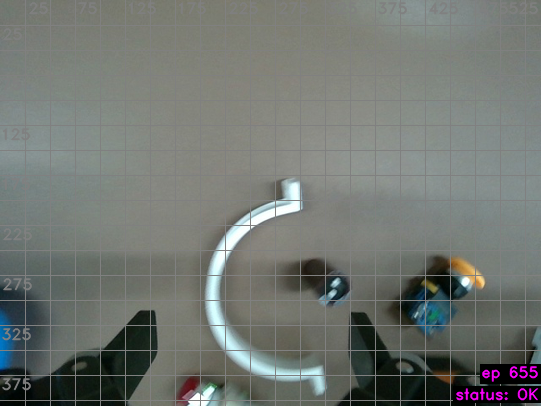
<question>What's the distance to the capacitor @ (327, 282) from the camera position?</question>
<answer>Roughly 26.4 centimetres</answer>
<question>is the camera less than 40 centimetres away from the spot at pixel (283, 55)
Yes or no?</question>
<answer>Yes</answer>
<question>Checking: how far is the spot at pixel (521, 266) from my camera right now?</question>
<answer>Roughly 35.6 centimetres</answer>
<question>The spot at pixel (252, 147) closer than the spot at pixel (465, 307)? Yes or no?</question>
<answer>Yes</answer>
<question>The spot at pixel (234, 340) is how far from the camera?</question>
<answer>Roughly 28.7 centimetres</answer>
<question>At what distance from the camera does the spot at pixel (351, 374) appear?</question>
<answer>Roughly 32.8 centimetres</answer>
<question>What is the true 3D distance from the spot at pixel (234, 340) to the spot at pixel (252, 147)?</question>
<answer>Roughly 17.1 centimetres</answer>
